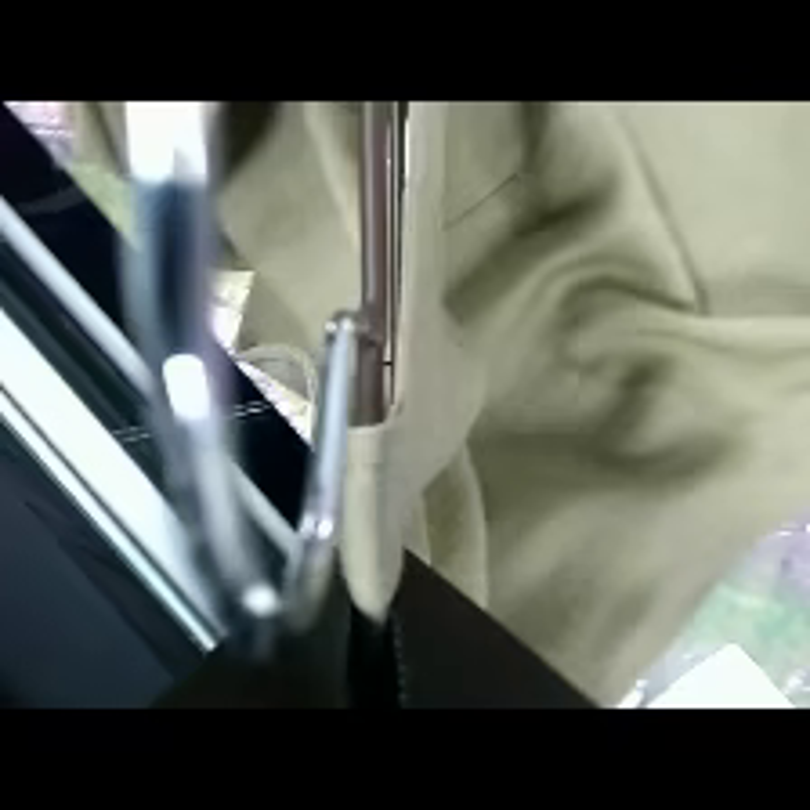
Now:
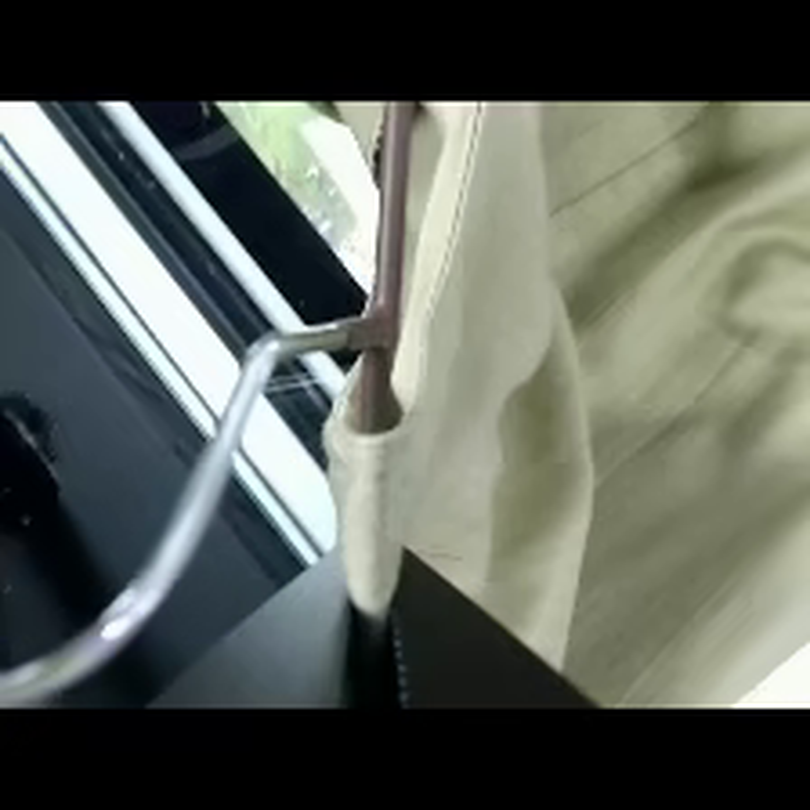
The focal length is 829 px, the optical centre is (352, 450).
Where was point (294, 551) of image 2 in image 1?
[165, 603]
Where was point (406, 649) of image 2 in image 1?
on the gripper
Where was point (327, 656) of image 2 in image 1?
on the gripper
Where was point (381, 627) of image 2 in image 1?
on the gripper
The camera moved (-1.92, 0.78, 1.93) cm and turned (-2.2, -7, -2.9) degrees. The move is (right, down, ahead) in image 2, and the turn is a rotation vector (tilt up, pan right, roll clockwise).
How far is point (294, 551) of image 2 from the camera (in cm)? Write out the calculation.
Same point in image 1: (165, 603)
Lens distortion: small
Corrected for the turn = (165, 603) rotated by (2.2, 7, 2.9) degrees = (263, 561)
Shift in x = 263 - 294 = -31 px
Pixels from centre = 263 - 352 = -89 px
Depth = (focal length × move right - pixels from centre × move ahead) / shift = (829 × (-1.92) - (-89) × 1.93) / (-31) = (-1591.68 - (-171.77)) / (-31) = -1419.91 / (-31) = 45.8 cm
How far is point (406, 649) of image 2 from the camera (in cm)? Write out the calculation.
Same point in image 1: it moves with the camera, so can't triangulate
Depth by eye ≈ 11.5 cm
